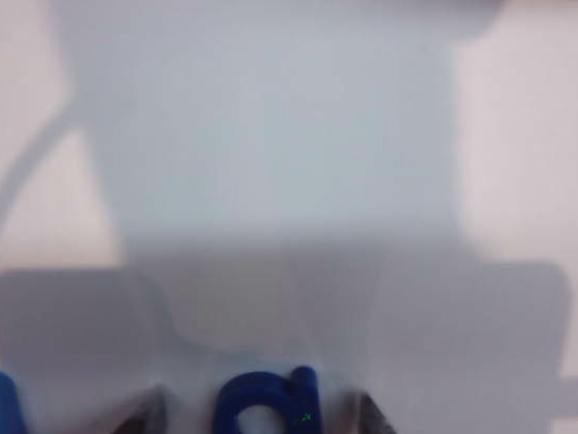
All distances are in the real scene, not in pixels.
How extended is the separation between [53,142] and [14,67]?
1.4cm

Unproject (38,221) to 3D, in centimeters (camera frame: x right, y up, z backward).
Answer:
(-4.9, -0.1, -9.6)

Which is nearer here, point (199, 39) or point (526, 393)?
point (199, 39)

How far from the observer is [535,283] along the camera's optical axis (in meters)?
0.10

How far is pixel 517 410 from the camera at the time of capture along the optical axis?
0.11 m

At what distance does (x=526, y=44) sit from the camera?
89 mm

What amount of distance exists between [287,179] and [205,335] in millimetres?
38

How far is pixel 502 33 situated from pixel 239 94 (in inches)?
1.99

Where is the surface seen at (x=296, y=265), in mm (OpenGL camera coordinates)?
(2, -10, -99)

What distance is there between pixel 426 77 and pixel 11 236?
0.09 meters

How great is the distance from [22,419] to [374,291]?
79 mm

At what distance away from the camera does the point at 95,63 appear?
0.09 meters

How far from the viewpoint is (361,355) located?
0.10 m

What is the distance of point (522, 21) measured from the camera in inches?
3.48

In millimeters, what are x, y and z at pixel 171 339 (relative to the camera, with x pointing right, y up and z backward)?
(-25, -26, -103)

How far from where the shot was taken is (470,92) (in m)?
0.09

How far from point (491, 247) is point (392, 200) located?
0.02 meters

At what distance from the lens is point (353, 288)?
10.1 cm

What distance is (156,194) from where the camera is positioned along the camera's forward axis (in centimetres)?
9.5

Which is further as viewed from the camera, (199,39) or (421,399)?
(421,399)
